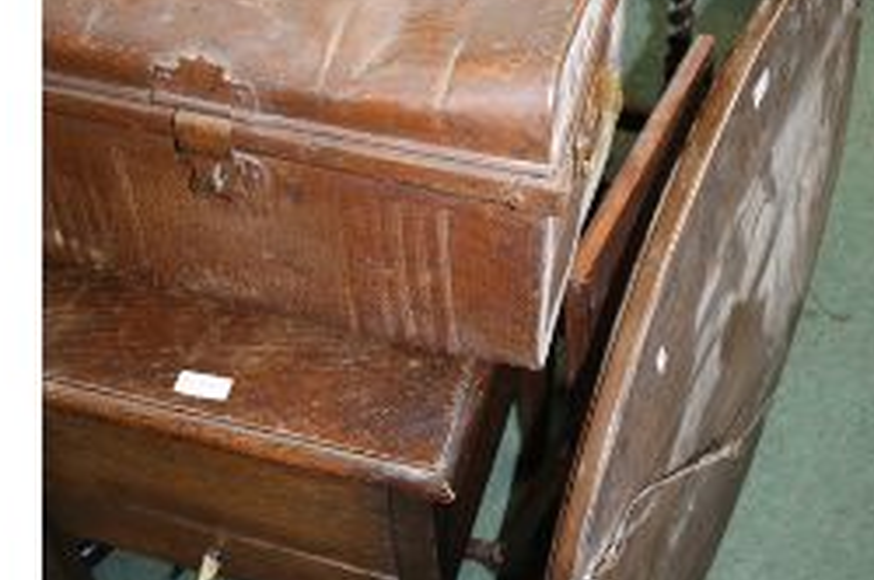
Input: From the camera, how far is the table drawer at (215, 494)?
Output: 168.1 centimetres
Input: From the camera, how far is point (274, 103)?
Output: 146.3 centimetres
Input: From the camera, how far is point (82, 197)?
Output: 158.4 centimetres
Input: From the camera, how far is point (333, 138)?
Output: 146.8 centimetres
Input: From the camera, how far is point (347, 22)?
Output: 146.7 centimetres
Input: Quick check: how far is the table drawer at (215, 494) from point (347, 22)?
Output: 44.4 centimetres
